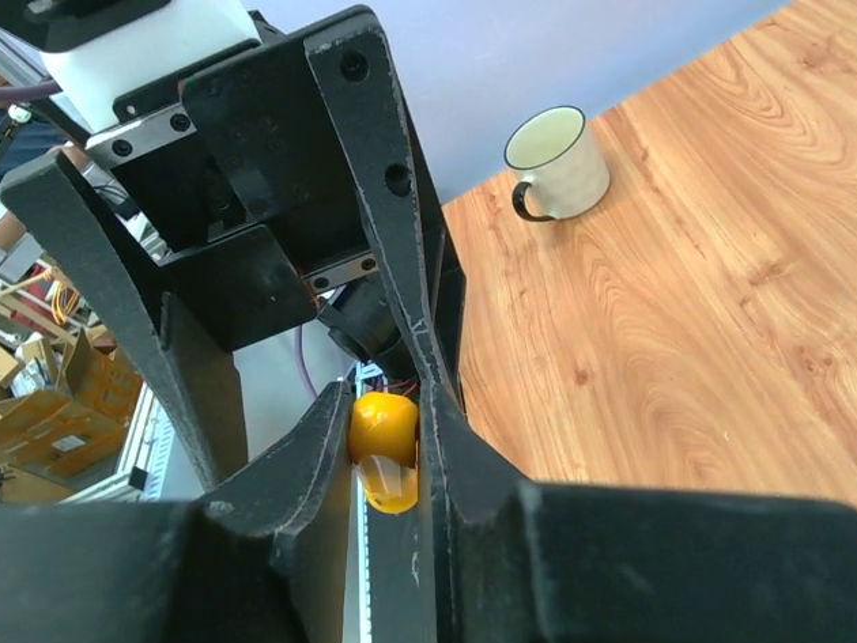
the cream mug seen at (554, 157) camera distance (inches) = 23.7
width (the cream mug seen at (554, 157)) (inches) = 3.4
